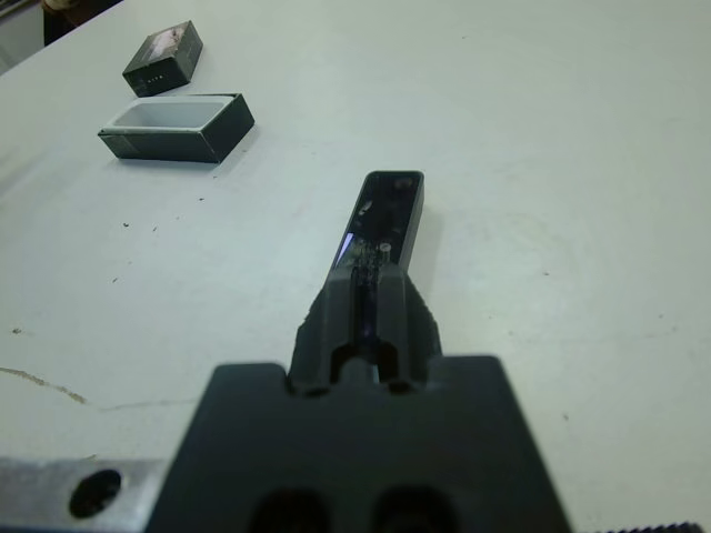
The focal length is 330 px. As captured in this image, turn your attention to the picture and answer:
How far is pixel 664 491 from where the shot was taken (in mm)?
86

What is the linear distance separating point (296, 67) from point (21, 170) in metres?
0.26

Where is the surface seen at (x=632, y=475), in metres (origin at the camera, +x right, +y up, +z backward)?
(0.074, -0.053, -0.090)

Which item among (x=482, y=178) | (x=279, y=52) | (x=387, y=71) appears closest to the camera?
(x=482, y=178)

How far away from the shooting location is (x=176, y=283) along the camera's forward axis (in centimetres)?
16.4

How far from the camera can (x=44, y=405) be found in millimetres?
136

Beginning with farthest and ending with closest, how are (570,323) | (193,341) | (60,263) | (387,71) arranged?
(387,71)
(60,263)
(193,341)
(570,323)

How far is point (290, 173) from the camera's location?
0.654 feet

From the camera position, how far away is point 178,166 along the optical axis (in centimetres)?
23.1

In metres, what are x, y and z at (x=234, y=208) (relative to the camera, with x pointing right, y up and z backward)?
(-0.076, 0.044, -0.191)

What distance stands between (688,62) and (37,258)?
16.34 inches

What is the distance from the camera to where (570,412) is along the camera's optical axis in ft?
0.33

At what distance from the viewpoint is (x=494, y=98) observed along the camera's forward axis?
0.20 metres

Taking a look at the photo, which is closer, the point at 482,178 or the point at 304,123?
the point at 482,178

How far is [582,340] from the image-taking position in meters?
0.11

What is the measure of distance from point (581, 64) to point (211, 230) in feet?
0.82

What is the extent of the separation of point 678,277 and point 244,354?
6.57 inches

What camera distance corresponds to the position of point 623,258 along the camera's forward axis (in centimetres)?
12.7

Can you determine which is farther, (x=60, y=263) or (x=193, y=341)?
(x=60, y=263)

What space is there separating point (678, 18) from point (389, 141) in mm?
236

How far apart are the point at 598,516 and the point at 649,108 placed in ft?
0.65

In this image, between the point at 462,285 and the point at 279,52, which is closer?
the point at 462,285

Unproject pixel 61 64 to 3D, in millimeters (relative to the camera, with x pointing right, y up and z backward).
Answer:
(-493, 356, -509)
